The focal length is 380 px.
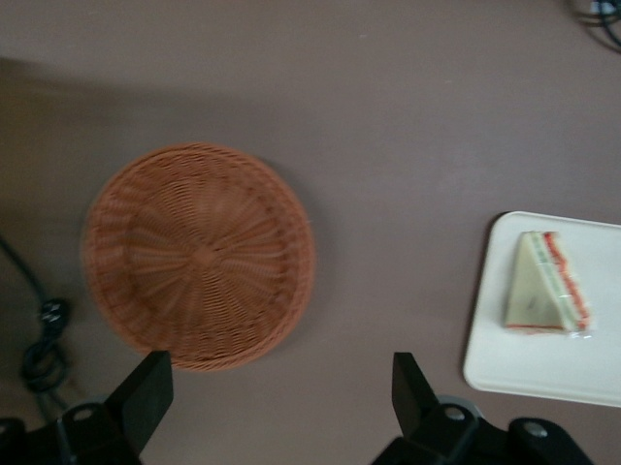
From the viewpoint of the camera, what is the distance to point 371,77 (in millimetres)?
501

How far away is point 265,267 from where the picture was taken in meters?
0.516

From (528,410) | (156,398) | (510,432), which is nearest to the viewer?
(510,432)

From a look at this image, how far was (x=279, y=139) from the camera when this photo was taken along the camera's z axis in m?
0.509

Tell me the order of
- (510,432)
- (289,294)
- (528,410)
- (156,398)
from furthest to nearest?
(528,410), (289,294), (156,398), (510,432)

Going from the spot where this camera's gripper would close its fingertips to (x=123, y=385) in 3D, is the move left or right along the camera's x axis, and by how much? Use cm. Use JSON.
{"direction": "left", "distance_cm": 4.9}

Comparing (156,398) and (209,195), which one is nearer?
(156,398)

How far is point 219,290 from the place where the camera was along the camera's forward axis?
1.716ft

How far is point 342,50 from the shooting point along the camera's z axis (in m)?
0.496

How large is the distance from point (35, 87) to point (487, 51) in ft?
1.983

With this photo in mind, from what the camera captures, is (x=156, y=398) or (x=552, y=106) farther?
(x=552, y=106)

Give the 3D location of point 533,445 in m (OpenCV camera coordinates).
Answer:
(0.053, 0.050, 0.090)

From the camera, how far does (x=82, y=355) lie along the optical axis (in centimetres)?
54.4

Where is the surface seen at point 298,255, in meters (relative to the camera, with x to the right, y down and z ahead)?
(-0.019, 0.023, 0.481)

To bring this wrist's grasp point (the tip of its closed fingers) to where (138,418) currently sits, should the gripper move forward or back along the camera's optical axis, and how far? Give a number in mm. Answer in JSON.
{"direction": "back", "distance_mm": 44}

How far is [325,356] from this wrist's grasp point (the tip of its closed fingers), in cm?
40.4

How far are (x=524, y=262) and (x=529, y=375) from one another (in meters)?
0.171

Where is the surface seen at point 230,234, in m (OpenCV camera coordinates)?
(-0.112, -0.004, 0.511)

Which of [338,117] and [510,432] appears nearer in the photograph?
[510,432]

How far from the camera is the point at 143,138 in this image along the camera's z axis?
50.7cm

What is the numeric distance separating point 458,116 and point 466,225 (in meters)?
0.149

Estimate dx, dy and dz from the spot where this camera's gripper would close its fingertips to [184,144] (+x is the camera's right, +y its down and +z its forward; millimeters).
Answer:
(-143, -164, 289)

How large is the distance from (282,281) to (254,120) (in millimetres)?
221

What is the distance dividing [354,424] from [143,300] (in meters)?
0.357

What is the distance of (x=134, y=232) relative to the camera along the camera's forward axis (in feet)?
1.667

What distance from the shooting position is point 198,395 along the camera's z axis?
0.553m

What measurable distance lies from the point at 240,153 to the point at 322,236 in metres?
0.160
